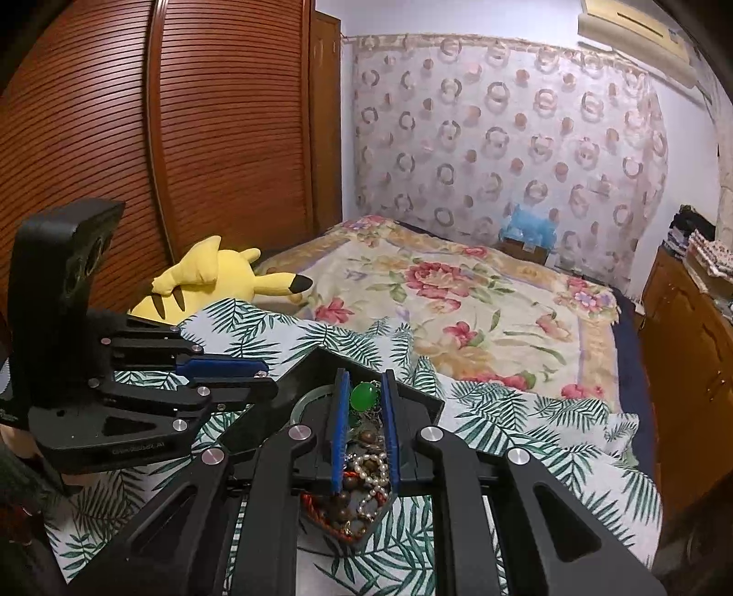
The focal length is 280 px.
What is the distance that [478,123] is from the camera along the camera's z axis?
1420mm

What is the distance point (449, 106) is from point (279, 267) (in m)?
1.545

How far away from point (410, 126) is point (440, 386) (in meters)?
1.817

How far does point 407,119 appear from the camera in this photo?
64.67 inches

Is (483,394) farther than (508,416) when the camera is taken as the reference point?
Yes

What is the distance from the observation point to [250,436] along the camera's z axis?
0.679 ft

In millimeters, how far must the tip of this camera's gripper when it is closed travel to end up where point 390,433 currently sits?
49

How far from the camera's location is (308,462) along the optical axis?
70mm

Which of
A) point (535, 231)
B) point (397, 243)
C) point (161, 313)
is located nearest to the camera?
point (161, 313)

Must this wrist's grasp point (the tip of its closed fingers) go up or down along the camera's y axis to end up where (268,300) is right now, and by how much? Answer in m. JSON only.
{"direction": "up", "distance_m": 0.062}

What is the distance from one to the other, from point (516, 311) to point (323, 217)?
1072 millimetres

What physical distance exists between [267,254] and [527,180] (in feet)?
5.265

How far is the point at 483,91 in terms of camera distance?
1.279 metres

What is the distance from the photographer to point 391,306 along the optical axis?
878 millimetres

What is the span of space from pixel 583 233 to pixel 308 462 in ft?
6.541

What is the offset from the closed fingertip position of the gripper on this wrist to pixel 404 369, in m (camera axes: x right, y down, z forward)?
(0.081, 0.090, 0.454)

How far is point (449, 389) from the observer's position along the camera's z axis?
1.914 ft

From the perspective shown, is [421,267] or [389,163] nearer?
[421,267]

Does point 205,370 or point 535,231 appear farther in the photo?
point 535,231

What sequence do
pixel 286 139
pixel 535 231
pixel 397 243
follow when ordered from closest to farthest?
pixel 286 139, pixel 397 243, pixel 535 231

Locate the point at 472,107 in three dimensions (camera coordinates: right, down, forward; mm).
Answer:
(689, -1298, 1380)

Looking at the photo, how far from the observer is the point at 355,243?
121.9 cm

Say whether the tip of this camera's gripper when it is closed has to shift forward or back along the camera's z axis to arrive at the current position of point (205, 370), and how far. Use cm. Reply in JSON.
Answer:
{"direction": "forward", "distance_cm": 1.9}

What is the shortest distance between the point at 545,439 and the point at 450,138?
1.819 metres

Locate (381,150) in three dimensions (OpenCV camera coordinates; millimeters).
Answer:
(122, -1187, 1876)

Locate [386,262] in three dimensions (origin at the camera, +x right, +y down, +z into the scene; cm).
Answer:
(8.9, -19.1, 114.1)

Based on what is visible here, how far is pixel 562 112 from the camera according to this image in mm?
1069
